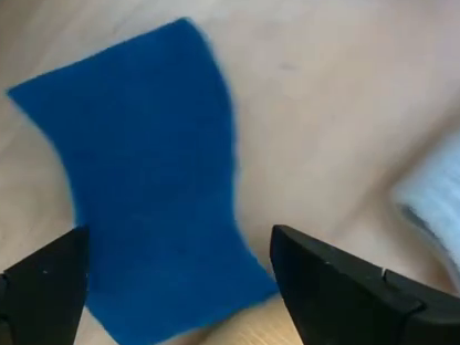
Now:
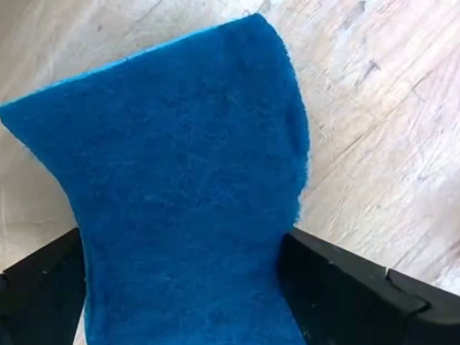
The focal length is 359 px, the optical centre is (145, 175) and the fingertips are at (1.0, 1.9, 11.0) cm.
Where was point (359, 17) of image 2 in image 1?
[278, 31]
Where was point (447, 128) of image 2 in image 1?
[349, 111]
